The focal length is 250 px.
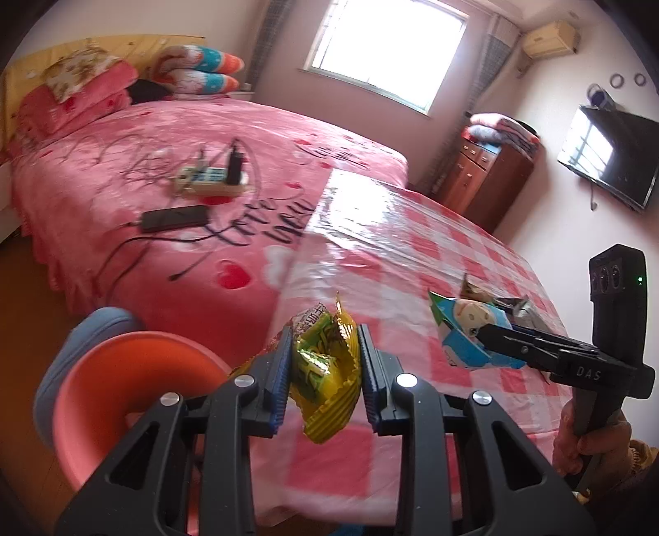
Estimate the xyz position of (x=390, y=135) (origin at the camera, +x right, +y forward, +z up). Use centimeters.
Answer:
(68.1, 233.8, 140.2)

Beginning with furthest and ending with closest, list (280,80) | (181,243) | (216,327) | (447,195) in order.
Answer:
(280,80) > (447,195) > (181,243) > (216,327)

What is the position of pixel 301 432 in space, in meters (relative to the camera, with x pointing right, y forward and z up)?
(-0.016, 0.143, -0.109)

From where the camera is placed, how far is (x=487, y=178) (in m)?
1.35

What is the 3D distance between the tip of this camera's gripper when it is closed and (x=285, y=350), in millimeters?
37

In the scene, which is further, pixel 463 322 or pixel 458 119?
pixel 458 119

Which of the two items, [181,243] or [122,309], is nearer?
[122,309]

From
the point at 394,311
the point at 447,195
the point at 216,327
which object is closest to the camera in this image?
the point at 394,311

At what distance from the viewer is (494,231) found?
153.2 cm

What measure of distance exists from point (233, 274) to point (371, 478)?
0.30 meters

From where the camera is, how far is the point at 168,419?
55 mm

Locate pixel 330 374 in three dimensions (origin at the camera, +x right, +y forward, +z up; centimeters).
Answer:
(0.2, 9.1, -4.1)

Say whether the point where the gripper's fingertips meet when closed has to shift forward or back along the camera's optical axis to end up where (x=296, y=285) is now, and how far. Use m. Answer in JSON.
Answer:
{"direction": "forward", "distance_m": 0.123}

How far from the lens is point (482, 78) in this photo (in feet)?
5.14

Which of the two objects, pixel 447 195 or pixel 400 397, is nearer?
pixel 400 397

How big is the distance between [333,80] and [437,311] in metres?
2.83

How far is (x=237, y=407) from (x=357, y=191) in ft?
1.51

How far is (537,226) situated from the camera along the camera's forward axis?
1.05m

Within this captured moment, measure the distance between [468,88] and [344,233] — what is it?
2657 mm

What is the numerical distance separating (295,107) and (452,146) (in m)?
1.73

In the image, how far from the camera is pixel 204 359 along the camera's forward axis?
0.740ft

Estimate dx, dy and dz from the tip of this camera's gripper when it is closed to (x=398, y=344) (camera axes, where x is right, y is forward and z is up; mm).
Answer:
(70, 96, -37)

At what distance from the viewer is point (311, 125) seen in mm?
1399

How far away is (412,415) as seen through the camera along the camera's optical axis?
61mm

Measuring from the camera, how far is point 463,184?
1700mm

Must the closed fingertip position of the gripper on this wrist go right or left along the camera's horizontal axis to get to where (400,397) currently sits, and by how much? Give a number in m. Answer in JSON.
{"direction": "right", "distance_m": 0.024}

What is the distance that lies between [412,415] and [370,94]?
2.81 m
